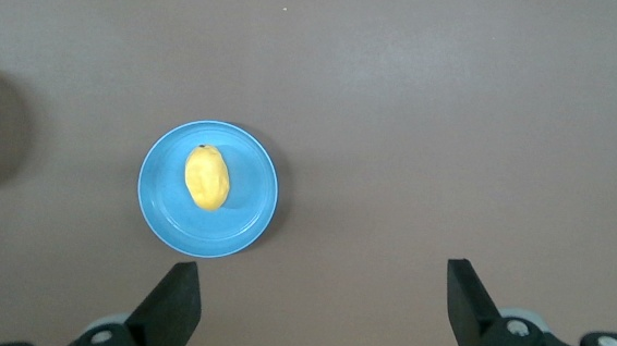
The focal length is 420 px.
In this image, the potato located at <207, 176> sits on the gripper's left.
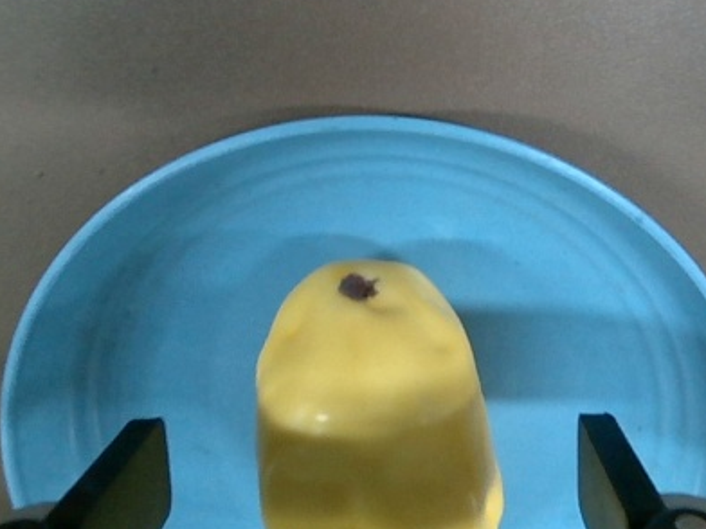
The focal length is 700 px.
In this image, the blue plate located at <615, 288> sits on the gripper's right.
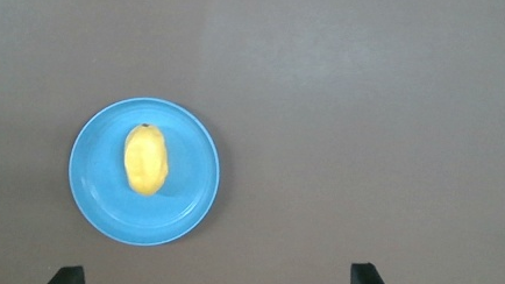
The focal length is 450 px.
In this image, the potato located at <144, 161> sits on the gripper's left.
